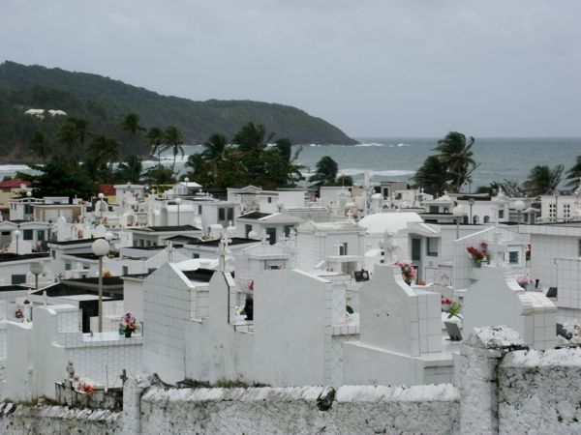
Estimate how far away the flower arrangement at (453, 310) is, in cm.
1731.2
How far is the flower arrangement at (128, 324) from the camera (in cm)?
2037.5
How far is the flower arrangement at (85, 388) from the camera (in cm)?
1804.7
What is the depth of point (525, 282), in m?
20.625
